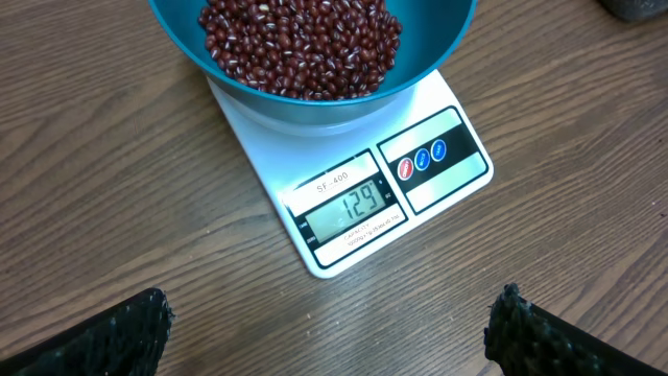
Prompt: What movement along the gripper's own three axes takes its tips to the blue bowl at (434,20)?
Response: Move the gripper 6.0cm right, 7.4cm up and 15.7cm forward.

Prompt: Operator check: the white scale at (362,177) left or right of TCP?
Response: From what I can see, right.

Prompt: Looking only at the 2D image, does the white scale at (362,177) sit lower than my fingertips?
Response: No.

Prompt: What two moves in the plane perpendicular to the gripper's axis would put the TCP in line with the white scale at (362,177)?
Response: Aligning the claw with the white scale at (362,177) in the gripper's frame takes 1.8cm right and 2.0cm down.

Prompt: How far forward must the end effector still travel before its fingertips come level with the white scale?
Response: About 13.7cm, forward only.

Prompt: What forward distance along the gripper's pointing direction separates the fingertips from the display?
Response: Close to 12.3cm.

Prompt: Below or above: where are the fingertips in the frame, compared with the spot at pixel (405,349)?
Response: The fingertips appear above the spot at pixel (405,349) in the frame.

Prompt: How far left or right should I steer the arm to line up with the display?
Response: It comes to 0.6cm right.

